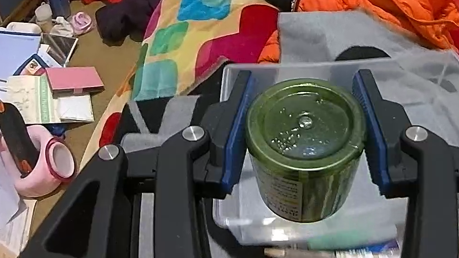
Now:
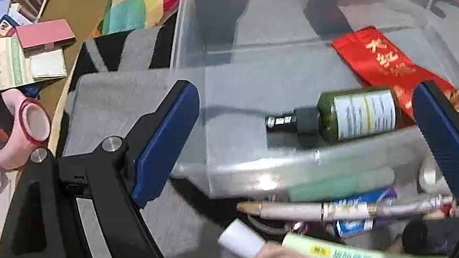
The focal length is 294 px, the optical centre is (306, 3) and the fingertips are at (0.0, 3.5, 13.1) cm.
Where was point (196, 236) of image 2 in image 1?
out of view
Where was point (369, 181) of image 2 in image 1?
[375, 235]
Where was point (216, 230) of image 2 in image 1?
out of view
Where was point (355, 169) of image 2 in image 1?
[364, 225]
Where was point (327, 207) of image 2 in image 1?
[339, 255]
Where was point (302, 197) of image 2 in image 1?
[319, 246]
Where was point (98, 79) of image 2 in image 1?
[141, 138]
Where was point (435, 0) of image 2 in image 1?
[446, 73]
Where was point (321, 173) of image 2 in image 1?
[335, 228]
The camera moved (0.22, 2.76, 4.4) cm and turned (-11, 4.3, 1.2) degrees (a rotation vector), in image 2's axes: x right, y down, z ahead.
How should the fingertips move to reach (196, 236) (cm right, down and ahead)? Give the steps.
In image 1: out of view, so can't triangulate
Depth by eye ~ 13.7 cm
Right of the camera ~ -7.3 cm
Down from the camera ~ 15.3 cm
Offset = (right, down, depth) - fingertips = (-7.3, 15.3, 13.7) - (0.0, 3.5, 13.1) = (-7.3, 11.8, 0.6) cm
Between the fingers? no
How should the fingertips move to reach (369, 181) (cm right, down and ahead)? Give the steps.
In image 1: (375, 235)
Lens distortion: too large to triangulate
Depth by eye ~ 16.6 cm
Right of the camera ~ 4.2 cm
Down from the camera ~ 11.8 cm
Offset = (right, down, depth) - fingertips = (4.2, 11.8, 16.6) - (0.0, 3.5, 13.1) = (4.2, 8.3, 3.5) cm
Between the fingers? no
